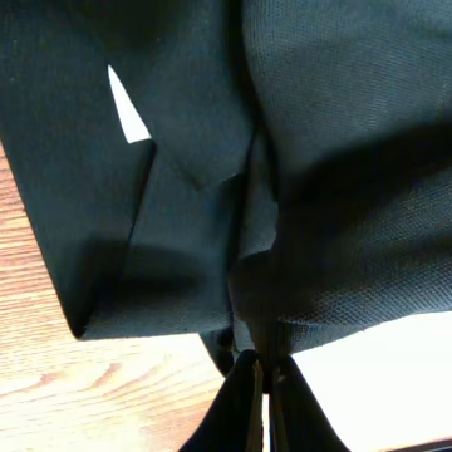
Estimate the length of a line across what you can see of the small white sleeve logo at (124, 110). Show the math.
Real size ≈ 2.1 cm
Endpoints: (109, 80), (139, 139)
Apparent size = √((139 − 109)² + (139 − 80)²) = 66 px
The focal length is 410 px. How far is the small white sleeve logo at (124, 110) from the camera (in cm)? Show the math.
Distance = focal length × real size ÷ apparent size = 410 × 2.1 ÷ 66 = 13.0 cm
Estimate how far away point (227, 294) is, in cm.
17.5
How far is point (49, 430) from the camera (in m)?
0.270
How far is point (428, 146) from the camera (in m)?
0.148
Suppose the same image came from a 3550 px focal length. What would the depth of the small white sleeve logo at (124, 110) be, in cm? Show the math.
Distance = focal length × real size ÷ apparent size = 3550 × 2.1 ÷ 66 = 113.0 cm
